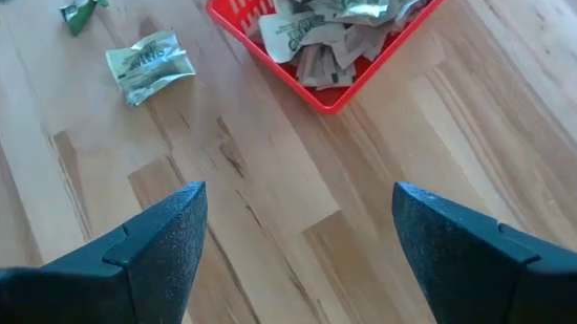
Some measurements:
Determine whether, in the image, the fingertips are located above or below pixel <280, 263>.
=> The fingertips appear above pixel <280, 263> in the image.
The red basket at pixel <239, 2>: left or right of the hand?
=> Pretty sure it's left.
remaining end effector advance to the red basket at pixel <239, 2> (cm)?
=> That'd be 16.6 centimetres.
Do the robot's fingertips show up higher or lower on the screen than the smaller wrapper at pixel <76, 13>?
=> The robot's fingertips are lower in the picture.
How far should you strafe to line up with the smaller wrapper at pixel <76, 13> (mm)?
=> Should be 183 millimetres to the left.
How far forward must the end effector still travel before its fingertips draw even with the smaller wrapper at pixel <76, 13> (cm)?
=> I'd say 21.9 centimetres.
